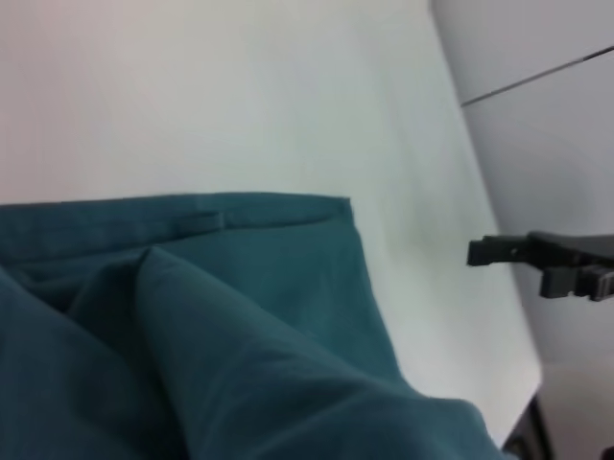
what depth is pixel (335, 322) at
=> It's 410 millimeters away.
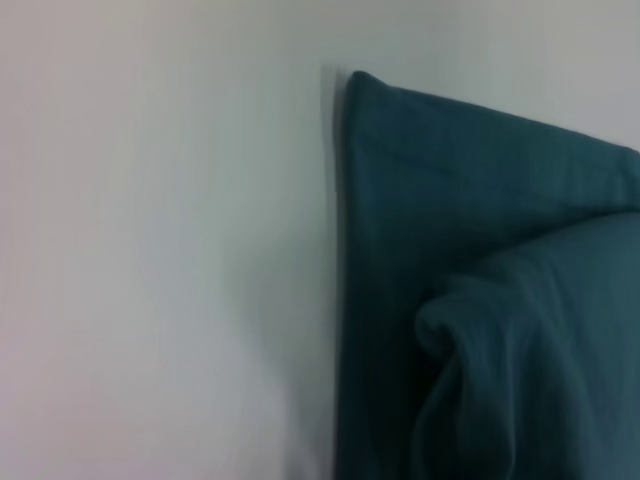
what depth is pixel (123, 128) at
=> It's 158 millimeters away.
